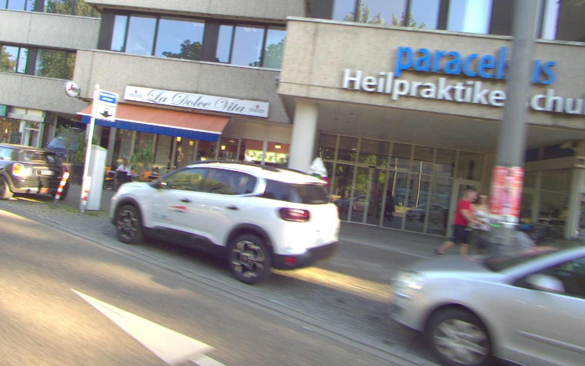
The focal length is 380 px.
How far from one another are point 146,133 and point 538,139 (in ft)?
42.8

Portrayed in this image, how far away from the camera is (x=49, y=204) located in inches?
399

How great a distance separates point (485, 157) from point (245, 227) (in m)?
13.1

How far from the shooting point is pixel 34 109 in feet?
75.0

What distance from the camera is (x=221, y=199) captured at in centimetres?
579

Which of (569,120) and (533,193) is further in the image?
(533,193)

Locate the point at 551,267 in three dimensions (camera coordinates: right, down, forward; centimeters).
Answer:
(230, 72, 349)

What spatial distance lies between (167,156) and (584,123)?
14.5 meters

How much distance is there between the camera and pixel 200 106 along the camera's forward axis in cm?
1482

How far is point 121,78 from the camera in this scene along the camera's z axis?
49.9 feet

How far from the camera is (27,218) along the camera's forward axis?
310 inches

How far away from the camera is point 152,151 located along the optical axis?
53.7 feet

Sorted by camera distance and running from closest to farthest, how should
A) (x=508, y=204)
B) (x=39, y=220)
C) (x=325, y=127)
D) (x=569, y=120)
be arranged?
(x=508, y=204) < (x=39, y=220) < (x=569, y=120) < (x=325, y=127)

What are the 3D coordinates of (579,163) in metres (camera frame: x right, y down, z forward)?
(7.71, -0.51, 10.54)

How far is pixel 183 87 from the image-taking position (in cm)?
1500

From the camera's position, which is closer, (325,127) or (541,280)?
(541,280)

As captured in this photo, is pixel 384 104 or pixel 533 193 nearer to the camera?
pixel 384 104

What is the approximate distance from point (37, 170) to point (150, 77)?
6.70m

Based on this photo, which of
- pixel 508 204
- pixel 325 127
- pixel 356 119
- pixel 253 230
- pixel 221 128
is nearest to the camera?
pixel 253 230

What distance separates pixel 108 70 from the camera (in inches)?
600

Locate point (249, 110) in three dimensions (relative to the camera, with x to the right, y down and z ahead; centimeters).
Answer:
(-170, -275, 1470)

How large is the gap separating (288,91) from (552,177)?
36.5 ft

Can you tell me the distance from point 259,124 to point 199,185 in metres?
10.0
